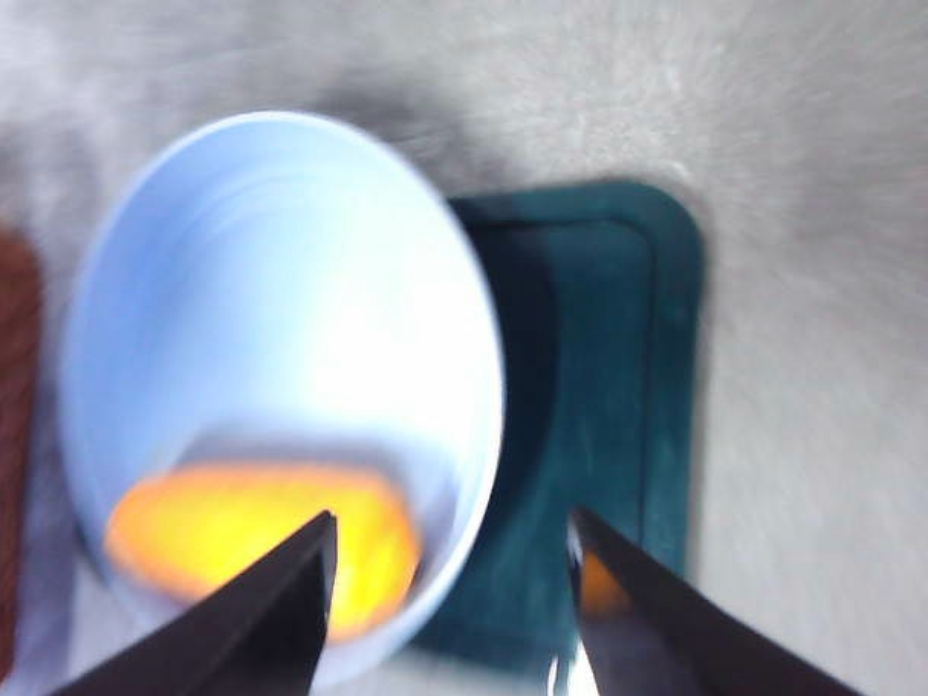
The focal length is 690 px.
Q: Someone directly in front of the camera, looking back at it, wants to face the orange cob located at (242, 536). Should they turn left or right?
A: right
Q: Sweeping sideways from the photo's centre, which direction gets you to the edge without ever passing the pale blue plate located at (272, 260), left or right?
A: right
